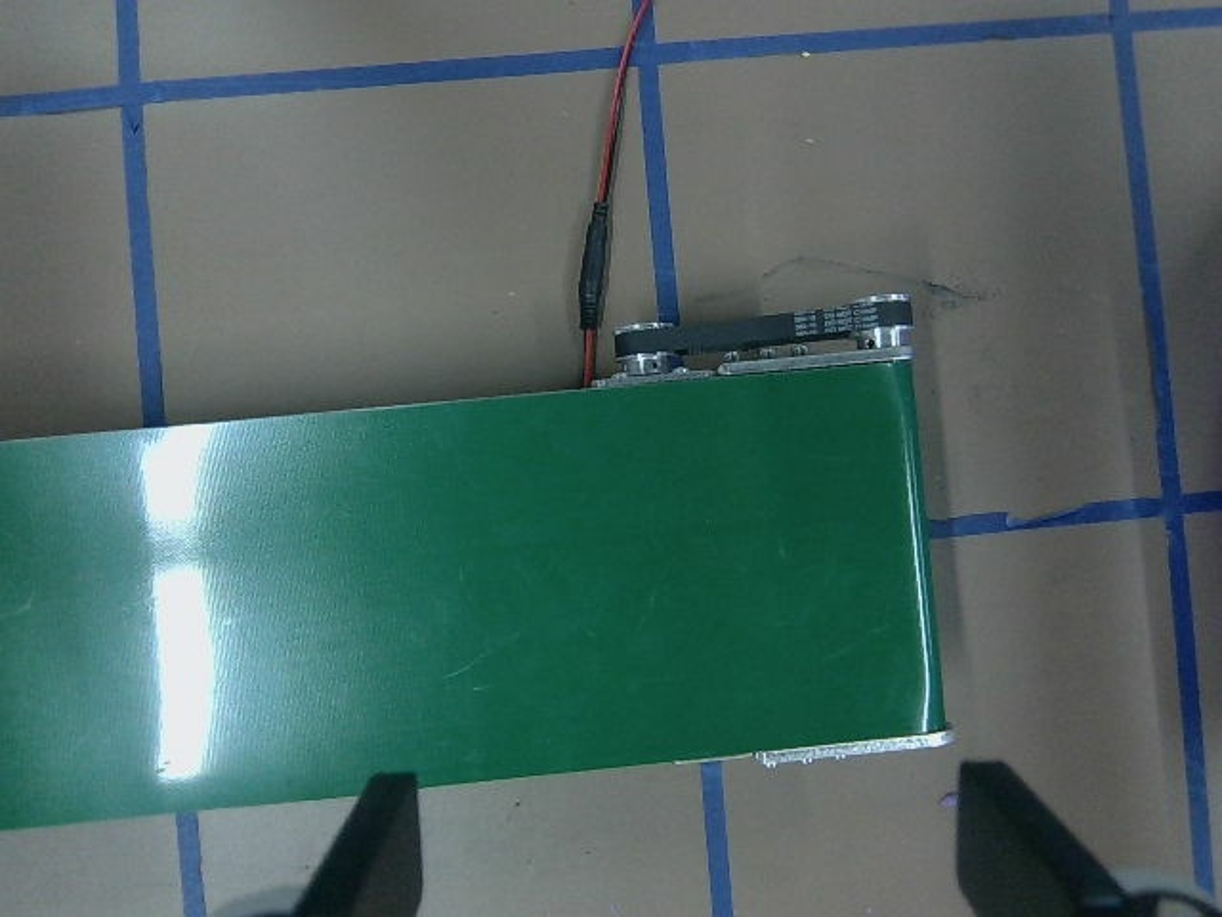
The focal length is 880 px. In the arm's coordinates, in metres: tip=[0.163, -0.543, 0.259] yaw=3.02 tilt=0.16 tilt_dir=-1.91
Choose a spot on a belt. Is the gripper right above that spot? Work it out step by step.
Belt: at (457, 612)
Spot straight below the gripper: (631, 639)
Offset right in the picture ≈ -0.068 m
Offset up in the picture ≈ 0.013 m
Picture right, in the arm's axes = (cos(yaw), sin(yaw)) = (cos(3.02), sin(3.02)) = (-0.993, 0.121)
Picture up, in the arm's axes = (-sin(yaw), cos(yaw)) = (-0.121, -0.993)
Move = offset right × picture right + offset up × picture up = -0.068 × (-0.993, 0.121) + 0.013 × (-0.121, -0.993) = (0.066, -0.021) m
Target = tip + move = (0.163, -0.543) + (0.066, -0.021) = (0.229, -0.564) m
Length of the move = √(0.066² + (-0.021)²) = 0.069 m
Lined up (within 0.02 m)? 0.069 ≥ 0.02, so no
